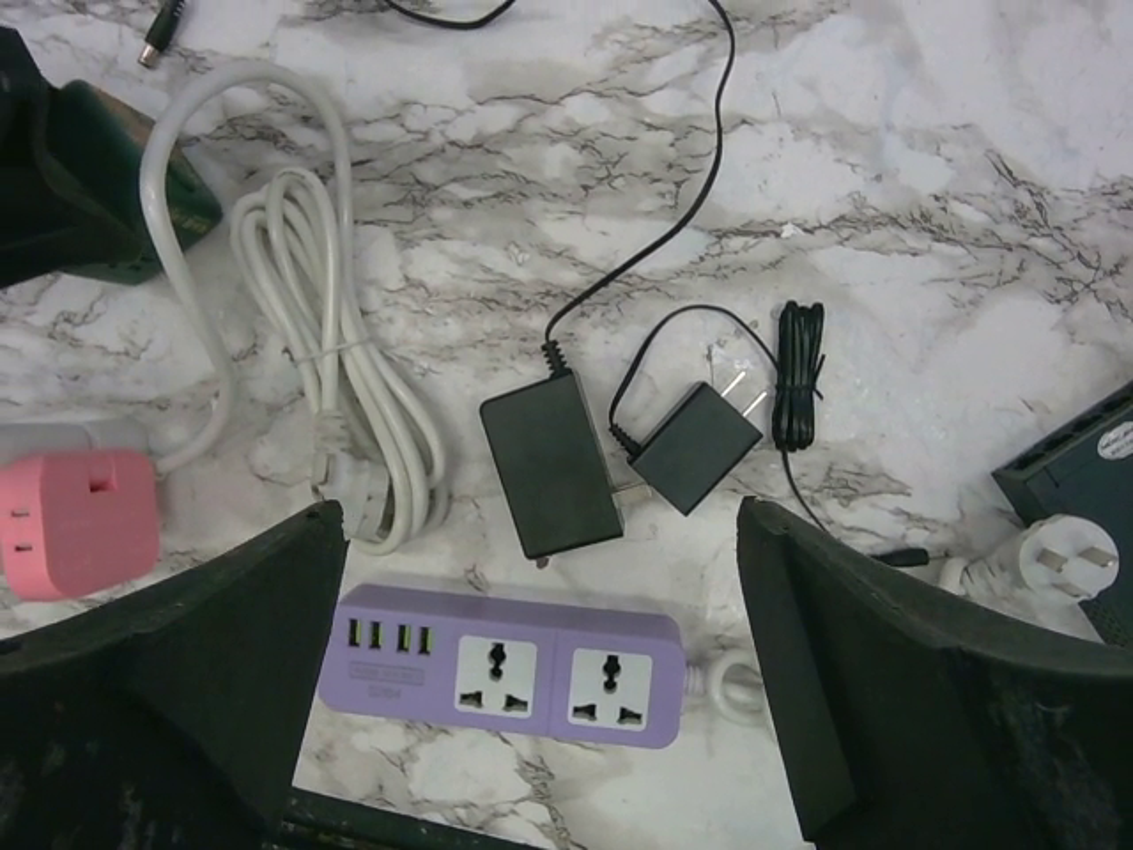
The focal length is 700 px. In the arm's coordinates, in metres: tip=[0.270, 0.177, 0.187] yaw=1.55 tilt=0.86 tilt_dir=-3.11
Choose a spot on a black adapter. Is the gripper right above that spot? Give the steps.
Black adapter: at (549, 459)
Spot straight below the gripper: (580, 471)
Gap right in the image: about -0.012 m
Gap up in the image: about 0.005 m
Image right, in the arm's axes = (cos(yaw), sin(yaw)) = (cos(1.55), sin(1.55)) = (0.021, 1.000)
Image up, in the arm's axes = (-sin(yaw), cos(yaw)) = (-1.000, 0.021)
Move = gap right * image right + gap up * image up = -0.012 * (0.021, 1.000) + 0.005 * (-1.000, 0.021) = (-0.005, -0.012) m
Target = tip + move = (0.270, 0.177) + (-0.005, -0.012) = (0.265, 0.165) m
Length of the move = sqrt((-0.005)^2 + (-0.012)^2) = 0.013 m
Lined up (within 0.02 m)? 0.013 < 0.02, so yes
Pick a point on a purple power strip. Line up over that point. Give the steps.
Purple power strip: at (556, 672)
Spot straight below the gripper: (580, 471)
Gap right in the image: about -0.011 m
Gap up in the image: about -0.086 m
Image right, in the arm's axes = (cos(yaw), sin(yaw)) = (cos(1.55), sin(1.55)) = (0.021, 1.000)
Image up, in the arm's axes = (-sin(yaw), cos(yaw)) = (-1.000, 0.021)
Move = gap right * image right + gap up * image up = -0.011 * (0.021, 1.000) + (-0.086) * (-1.000, 0.021) = (0.086, -0.013) m
Target = tip + move = (0.270, 0.177) + (0.086, -0.013) = (0.356, 0.164) m
Length of the move = sqrt(0.086^2 + (-0.013)^2) = 0.087 m
Lined up before moving (within 0.02 m)? 0.087 >= 0.02, so no
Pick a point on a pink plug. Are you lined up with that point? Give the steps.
Pink plug: at (80, 526)
Spot straight below the gripper: (580, 471)
Gap right in the image: about -0.192 m
Gap up in the image: about -0.017 m
Image right, in the arm's axes = (cos(yaw), sin(yaw)) = (cos(1.55), sin(1.55)) = (0.021, 1.000)
Image up, in the arm's axes = (-sin(yaw), cos(yaw)) = (-1.000, 0.021)
Move = gap right * image right + gap up * image up = -0.192 * (0.021, 1.000) + (-0.017) * (-1.000, 0.021) = (0.013, -0.192) m
Target = tip + move = (0.270, 0.177) + (0.013, -0.192) = (0.283, -0.015) m
Length of the move = sqrt(0.013^2 + (-0.192)^2) = 0.192 m
Lined up (within 0.02 m)? 0.192 >= 0.02, so no
